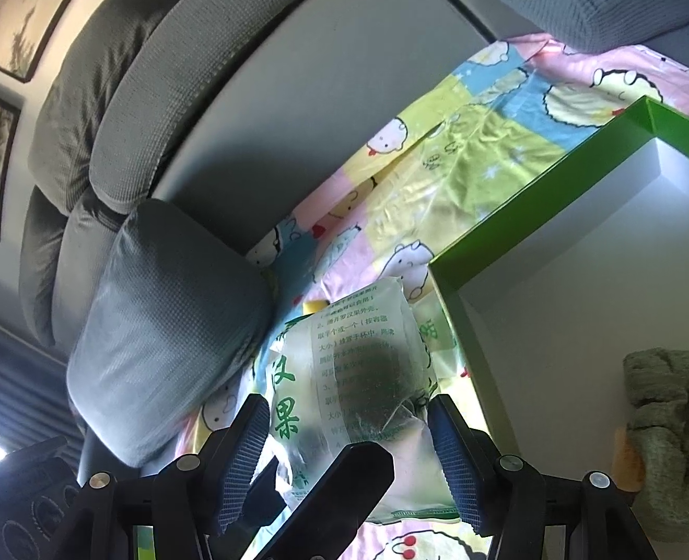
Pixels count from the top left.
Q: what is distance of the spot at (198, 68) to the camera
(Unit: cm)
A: About 39 cm
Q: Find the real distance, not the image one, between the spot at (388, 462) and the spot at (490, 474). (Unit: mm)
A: About 29 mm
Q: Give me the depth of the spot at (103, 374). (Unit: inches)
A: About 20 in
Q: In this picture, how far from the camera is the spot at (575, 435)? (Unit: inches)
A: About 5 in
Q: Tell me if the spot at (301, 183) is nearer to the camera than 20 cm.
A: No
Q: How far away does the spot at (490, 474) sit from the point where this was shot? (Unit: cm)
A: About 7 cm
